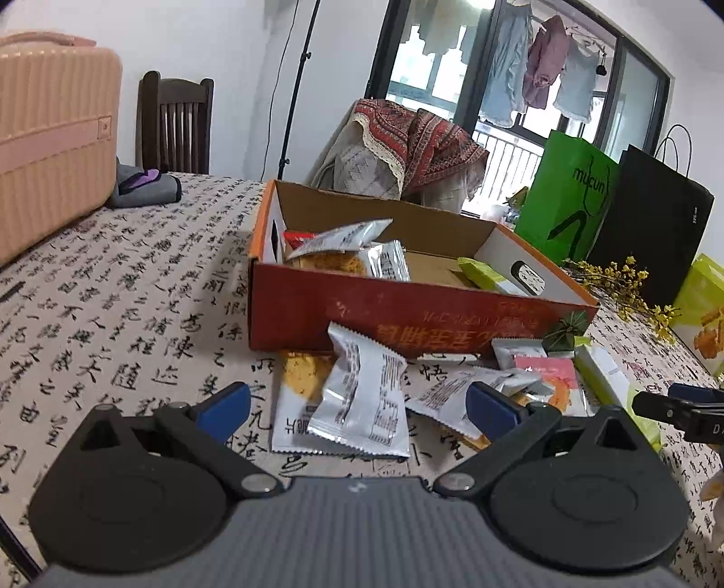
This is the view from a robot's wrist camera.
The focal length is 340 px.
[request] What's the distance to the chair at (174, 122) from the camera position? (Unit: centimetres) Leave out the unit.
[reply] 75.9
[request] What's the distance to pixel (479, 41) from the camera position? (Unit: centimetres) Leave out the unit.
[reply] 151.4
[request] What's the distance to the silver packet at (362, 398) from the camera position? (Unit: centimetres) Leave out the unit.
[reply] 18.5
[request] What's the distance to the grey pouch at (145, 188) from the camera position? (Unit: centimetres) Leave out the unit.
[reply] 43.4
